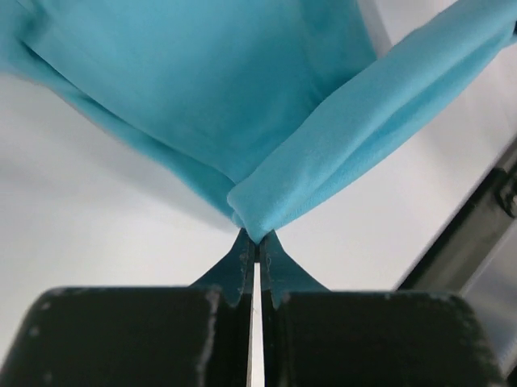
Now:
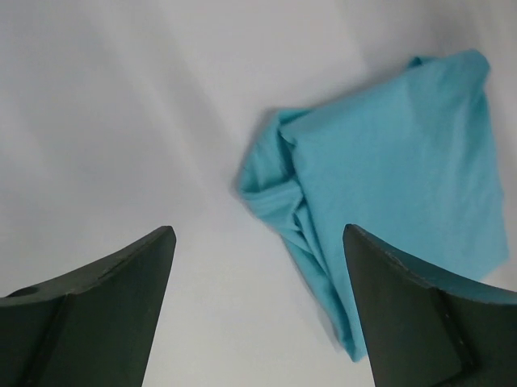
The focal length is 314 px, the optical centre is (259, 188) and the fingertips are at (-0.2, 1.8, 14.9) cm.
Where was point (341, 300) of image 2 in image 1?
[171, 147]
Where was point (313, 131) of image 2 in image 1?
out of view
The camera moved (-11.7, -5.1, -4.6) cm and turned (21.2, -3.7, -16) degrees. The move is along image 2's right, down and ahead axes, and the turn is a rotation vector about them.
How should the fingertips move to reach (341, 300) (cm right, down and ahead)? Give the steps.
In image 1: (171, 147)
Lens distortion: small
Corrected for the turn = (171, 147) rotated by (-21.2, 3.7, 16) degrees = (190, 243)
Disparity in x = 190 - 341 = -151 px
Pixels from centre = 190 - 259 = -69 px
Depth = (focal length * move right - pixels from centre * move ahead) / disparity = (314 * (-11.7) - (-69) * (-4.6)) / (-151) = (-3673.8 - 317.4) / (-151) = -3991.2 / (-151) = 26.4 cm
Right of the camera ~ 7.0 cm
Down from the camera ~ 9.6 cm
From the fingertips = (right, down, depth) - fingertips = (7.0, 9.6, 26.4) - (-0.2, 1.8, 14.9) = (7.2, 7.8, 11.5) cm
Would the fingertips close on that exact spot? no
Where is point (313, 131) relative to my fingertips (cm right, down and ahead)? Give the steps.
In image 1: out of view, so can't triangulate
Depth ~ 24.1 cm
Right of the camera = (x - centre x) * depth / focal length = (313 - 259) * 24.1 / 314 = 4.1 cm
Down from the camera = (y - centre y) * depth / focal length = (131 - 188) * 24.1 / 314 = -4.4 cm
From the fingertips = (right, down, depth) - fingertips = (4.1, -4.4, 24.1) - (-0.2, 1.8, 14.9) = (4.3, -6.2, 9.2) cm
Would the fingertips close on that exact spot? no
